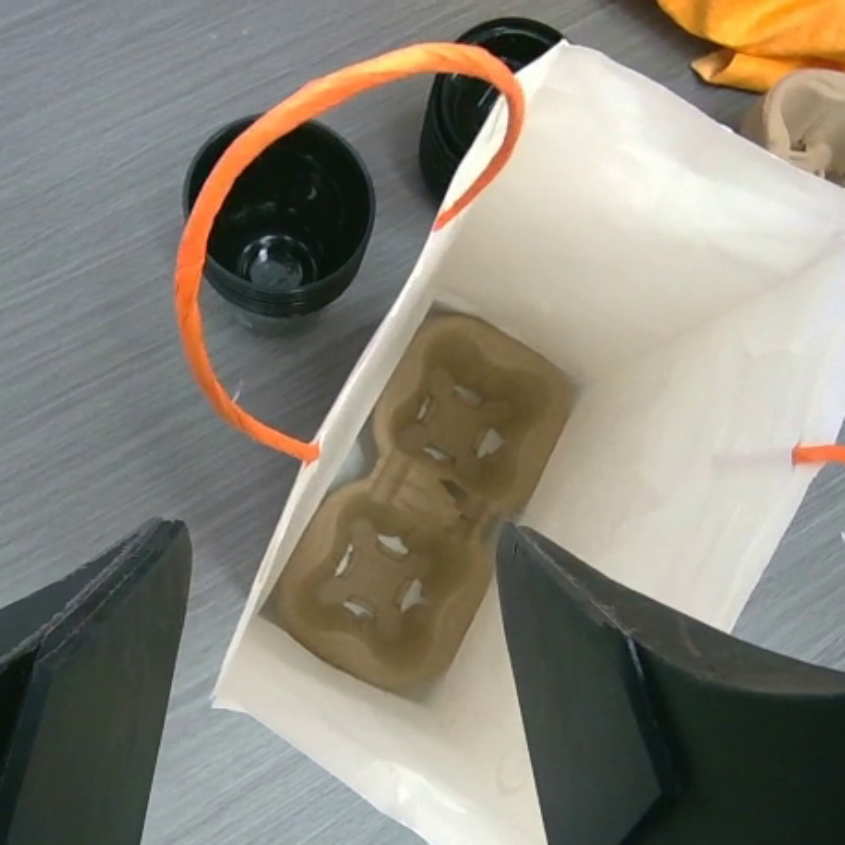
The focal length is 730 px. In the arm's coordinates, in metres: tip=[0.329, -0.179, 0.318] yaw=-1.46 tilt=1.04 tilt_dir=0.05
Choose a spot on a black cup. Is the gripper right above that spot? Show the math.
Black cup: pixel (292, 229)
Going straight down, the gripper lands at: (296, 555)
Error right in the picture ≈ -0.005 m
Error up in the picture ≈ 0.185 m
Picture right, in the arm's axes = (cos(yaw), sin(yaw)) = (cos(-1.46), sin(-1.46)) = (0.111, -0.994)
Picture up, in the arm's axes = (-sin(yaw), cos(yaw)) = (0.994, 0.111)
Move = error right × picture right + error up × picture up = -0.005 × (0.111, -0.994) + 0.185 × (0.994, 0.111) = (0.183, 0.026) m
Target = tip + move = (0.329, -0.179) + (0.183, 0.026) = (0.512, -0.153) m
Length of the move = √(0.183² + 0.026²) = 0.185 m
Lined up (within 0.02 m)? 0.185 ≥ 0.02, so no
